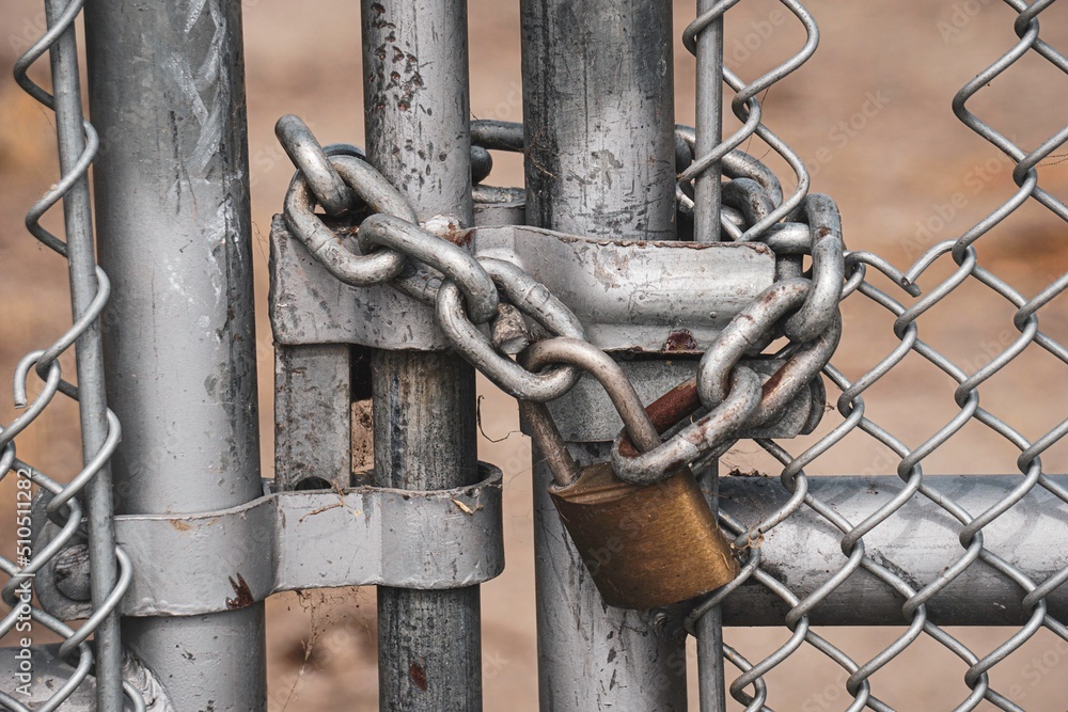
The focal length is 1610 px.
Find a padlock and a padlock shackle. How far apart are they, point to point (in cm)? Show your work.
Padlock: at (633, 527), depth ≈ 50.1 cm
Padlock shackle: at (603, 377), depth ≈ 48.1 cm
Offset across the image ≈ 4.8 cm
Depth offset = 50.1 − 48.1 = 2.0 cm
Total distance = √(offset across the image² + depth offset²) = √(4.8² + 2.0²) = 5.2 cm
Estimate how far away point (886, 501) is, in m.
0.55
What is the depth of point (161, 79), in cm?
49.8
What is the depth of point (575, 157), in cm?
52.1
